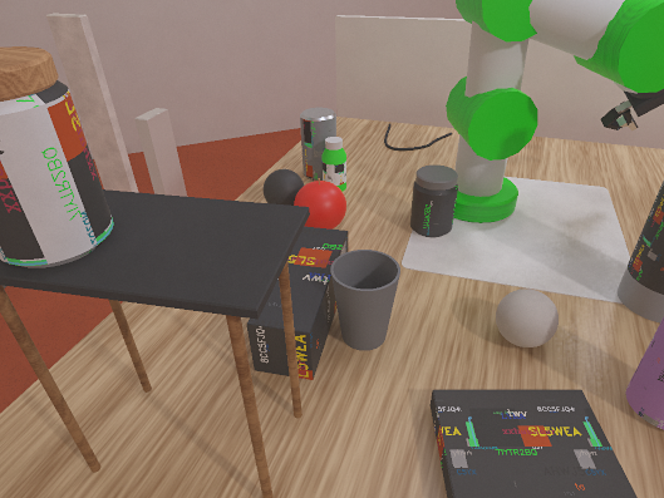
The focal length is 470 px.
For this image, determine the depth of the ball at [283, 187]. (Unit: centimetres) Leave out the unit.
76.8

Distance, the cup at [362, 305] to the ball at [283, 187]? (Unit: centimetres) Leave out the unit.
33.6

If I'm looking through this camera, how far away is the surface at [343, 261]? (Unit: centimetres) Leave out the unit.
53.4

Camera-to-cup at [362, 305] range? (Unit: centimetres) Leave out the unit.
49.3

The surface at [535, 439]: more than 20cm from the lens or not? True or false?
true

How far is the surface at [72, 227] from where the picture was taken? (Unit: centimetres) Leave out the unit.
28.1

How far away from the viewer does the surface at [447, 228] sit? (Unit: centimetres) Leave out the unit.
72.6

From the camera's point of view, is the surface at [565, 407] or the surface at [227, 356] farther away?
surface at [227, 356]

